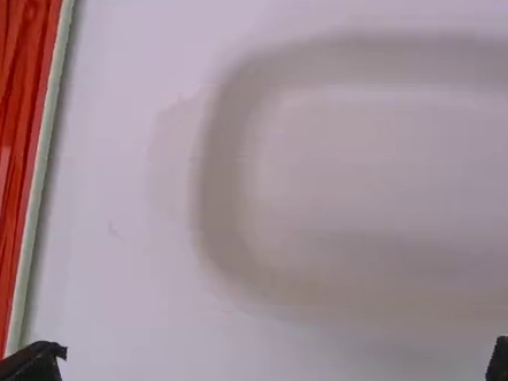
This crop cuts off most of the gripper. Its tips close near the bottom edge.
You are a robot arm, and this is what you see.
<question>What's the sideways correction so the jaws line up with the shallow white dish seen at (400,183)?</question>
<answer>right: 6.5 cm</answer>
<question>depth from camera for the shallow white dish</question>
<answer>24.0 cm</answer>
